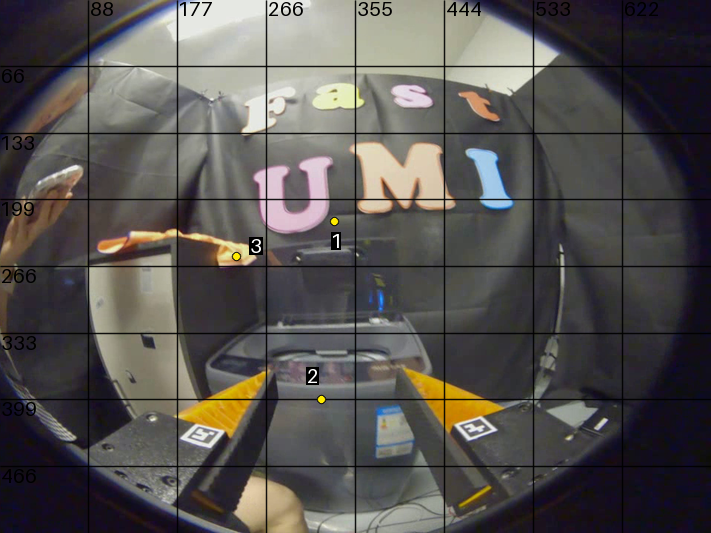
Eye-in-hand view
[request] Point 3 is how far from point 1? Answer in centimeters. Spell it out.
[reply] forty-two centimetres
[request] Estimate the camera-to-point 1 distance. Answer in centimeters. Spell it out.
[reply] seventy-nine centimetres
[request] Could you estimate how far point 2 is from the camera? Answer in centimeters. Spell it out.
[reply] twenty-six centimetres
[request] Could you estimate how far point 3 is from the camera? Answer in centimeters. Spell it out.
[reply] forty-three centimetres
